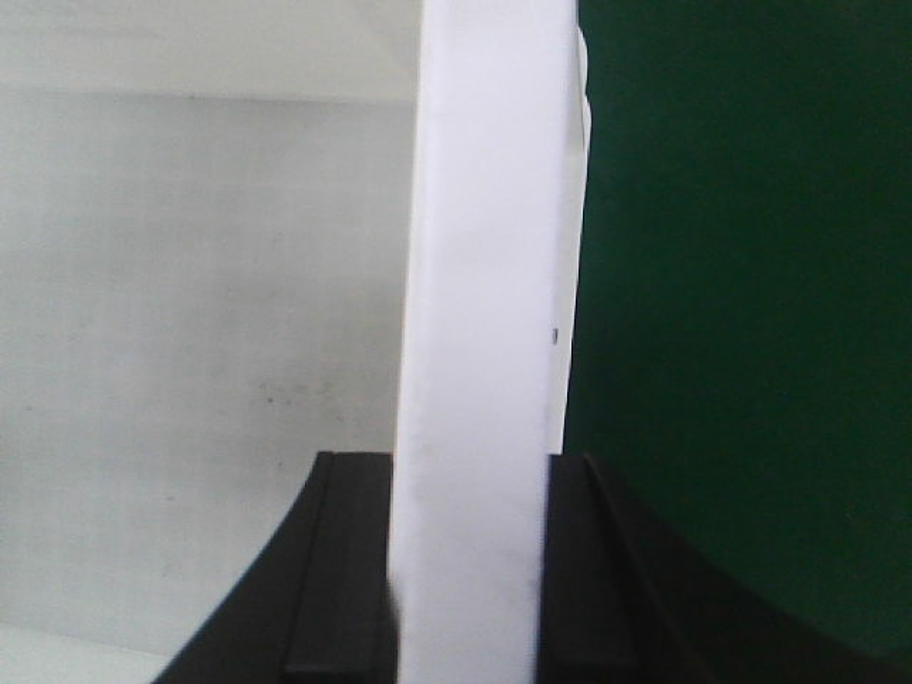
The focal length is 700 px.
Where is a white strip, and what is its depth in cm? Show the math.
Position in the image: (495, 96)
Edge pixels: (404, 337), (552, 346)
Size in the image = sqrt((552 - 404)**2 + (346 - 337)**2) = 148 px
Real size ~ 1.9 cm
Distance from the camera = focal length * real size / size in the image = 700 * 1.9 / 148 = 9.0 cm
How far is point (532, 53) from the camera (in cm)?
8.8
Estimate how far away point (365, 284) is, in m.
0.32
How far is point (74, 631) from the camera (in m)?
0.34
